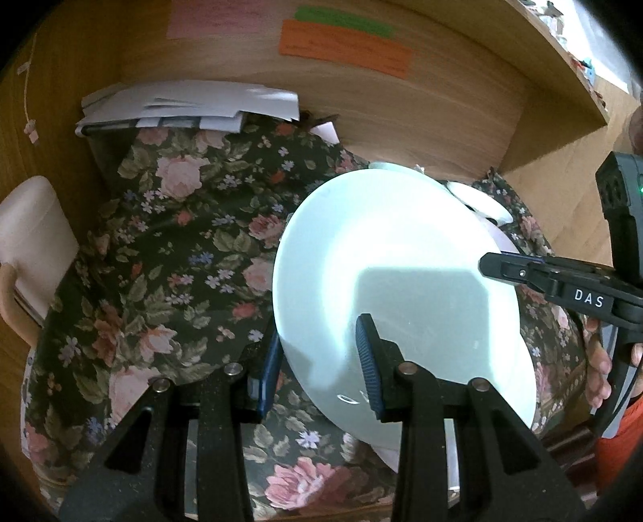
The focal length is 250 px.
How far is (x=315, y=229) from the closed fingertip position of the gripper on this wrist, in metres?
0.053

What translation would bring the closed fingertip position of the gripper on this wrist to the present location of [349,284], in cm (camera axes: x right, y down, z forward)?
(1.7, -1.9, 1.1)

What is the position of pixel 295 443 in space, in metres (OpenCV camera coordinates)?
(-0.018, 0.125, 0.132)

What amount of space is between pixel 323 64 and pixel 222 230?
28.5 centimetres

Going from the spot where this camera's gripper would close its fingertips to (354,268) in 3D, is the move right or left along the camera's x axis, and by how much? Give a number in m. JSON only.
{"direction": "right", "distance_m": 0.020}

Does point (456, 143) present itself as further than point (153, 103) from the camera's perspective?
Yes

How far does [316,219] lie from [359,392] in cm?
9.7

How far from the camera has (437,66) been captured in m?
0.293

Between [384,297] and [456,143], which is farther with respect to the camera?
[456,143]

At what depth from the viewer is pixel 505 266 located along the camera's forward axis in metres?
0.143

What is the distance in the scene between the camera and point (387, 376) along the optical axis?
0.076 m

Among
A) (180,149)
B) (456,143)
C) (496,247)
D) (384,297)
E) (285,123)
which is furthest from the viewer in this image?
(456,143)

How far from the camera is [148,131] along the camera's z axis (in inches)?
7.28

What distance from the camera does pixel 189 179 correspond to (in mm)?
234

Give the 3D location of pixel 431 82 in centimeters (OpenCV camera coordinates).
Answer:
(19.1, -30.6, 31.6)

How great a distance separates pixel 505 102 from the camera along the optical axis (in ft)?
1.093

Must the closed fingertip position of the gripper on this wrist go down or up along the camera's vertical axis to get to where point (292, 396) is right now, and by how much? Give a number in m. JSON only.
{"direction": "down", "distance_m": 0.065}

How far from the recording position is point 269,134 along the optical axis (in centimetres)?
24.9

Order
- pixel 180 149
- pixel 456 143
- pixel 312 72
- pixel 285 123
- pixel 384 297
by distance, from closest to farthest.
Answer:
pixel 384 297 → pixel 180 149 → pixel 285 123 → pixel 312 72 → pixel 456 143

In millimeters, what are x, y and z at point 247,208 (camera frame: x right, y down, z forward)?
(-94, -64, 301)

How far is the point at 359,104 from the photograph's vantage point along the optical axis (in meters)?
0.345

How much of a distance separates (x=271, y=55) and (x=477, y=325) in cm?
40.8

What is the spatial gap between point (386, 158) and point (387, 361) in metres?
0.423

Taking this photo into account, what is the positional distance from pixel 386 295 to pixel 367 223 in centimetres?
4.9

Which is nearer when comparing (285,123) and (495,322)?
(495,322)

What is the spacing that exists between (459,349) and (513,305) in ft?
0.219

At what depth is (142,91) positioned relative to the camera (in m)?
0.189
